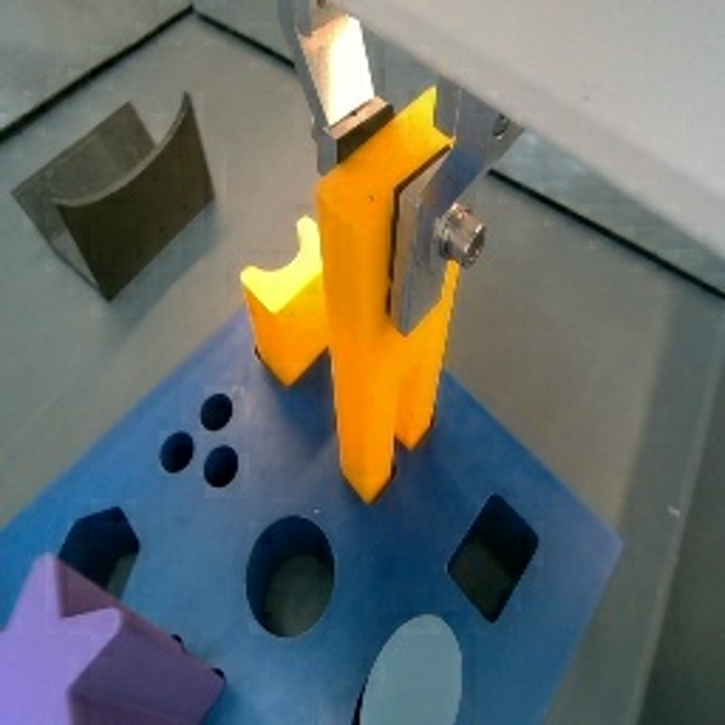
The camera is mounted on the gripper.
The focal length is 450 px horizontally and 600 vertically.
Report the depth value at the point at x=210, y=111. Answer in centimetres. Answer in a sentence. Along the camera's viewing axis, the point at x=210, y=111 is 46.7 centimetres out.
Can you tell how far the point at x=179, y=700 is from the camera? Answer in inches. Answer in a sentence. Along the camera's viewing axis, the point at x=179, y=700 is 6.0 inches out.
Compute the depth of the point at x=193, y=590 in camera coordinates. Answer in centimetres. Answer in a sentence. The distance from the camera to the point at x=193, y=590 is 20.9 centimetres.
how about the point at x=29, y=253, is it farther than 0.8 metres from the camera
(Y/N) N
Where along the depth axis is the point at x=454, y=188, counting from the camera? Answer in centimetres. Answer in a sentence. The point at x=454, y=188 appears at a camera distance of 11.1 centimetres.
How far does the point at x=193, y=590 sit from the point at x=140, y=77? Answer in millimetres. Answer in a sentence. Taking depth into account, the point at x=140, y=77 and the point at x=193, y=590 are 468 millimetres apart.
